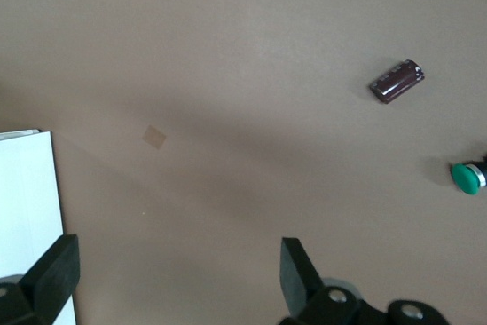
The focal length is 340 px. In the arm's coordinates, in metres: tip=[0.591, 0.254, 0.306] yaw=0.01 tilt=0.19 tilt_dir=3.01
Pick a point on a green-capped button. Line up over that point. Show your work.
Green-capped button: pixel (466, 179)
Spot straight below the gripper: (238, 142)
Offset right in the picture ≈ 0.272 m
Offset up in the picture ≈ -0.037 m
Picture right, in the arm's axes = (cos(yaw), sin(yaw)) = (cos(0.01), sin(0.01)) = (1.000, 0.010)
Picture up, in the arm's axes = (-sin(yaw), cos(yaw)) = (-0.010, 1.000)
Move = offset right × picture right + offset up × picture up = 0.272 × (1.000, 0.010) + (-0.037) × (-0.010, 1.000) = (0.272, -0.034) m
New position = tip + move = (0.591, 0.254) + (0.272, -0.034) = (0.863, 0.220) m
Distance to move = √(0.272² + (-0.034)²) = 0.274 m
Lined up before the move (within 0.02 m)? 0.274 ≥ 0.02, so no
